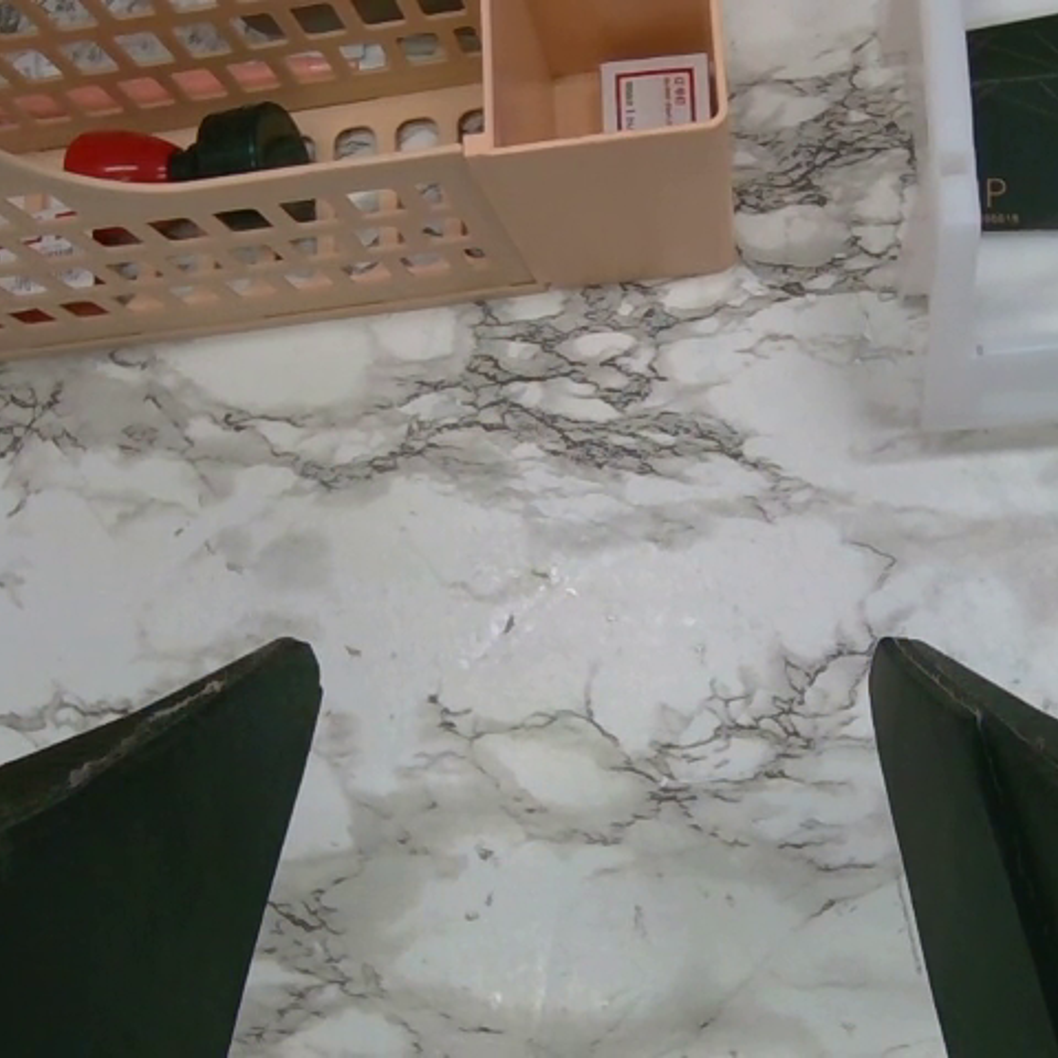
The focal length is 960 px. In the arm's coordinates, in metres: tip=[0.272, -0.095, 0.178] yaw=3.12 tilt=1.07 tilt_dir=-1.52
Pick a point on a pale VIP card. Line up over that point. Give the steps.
Pale VIP card: at (657, 89)
Going straight down, the gripper lands at: (683, 693)
Error right in the image ≈ -0.004 m
Error up in the image ≈ 0.202 m
Image right, in the arm's axes = (cos(yaw), sin(yaw)) = (cos(3.12), sin(3.12)) = (-1.000, 0.022)
Image up, in the arm's axes = (-sin(yaw), cos(yaw)) = (-0.022, -1.000)
Move = error right × image right + error up × image up = -0.004 × (-1.000, 0.022) + 0.202 × (-0.022, -1.000) = (0.000, -0.202) m
Target = tip + move = (0.272, -0.095) + (0.000, -0.202) = (0.272, -0.297) m
Distance to move = √(0.000² + (-0.202)²) = 0.202 m
Lined up before the move (within 0.02 m)? 0.202 ≥ 0.02, so no
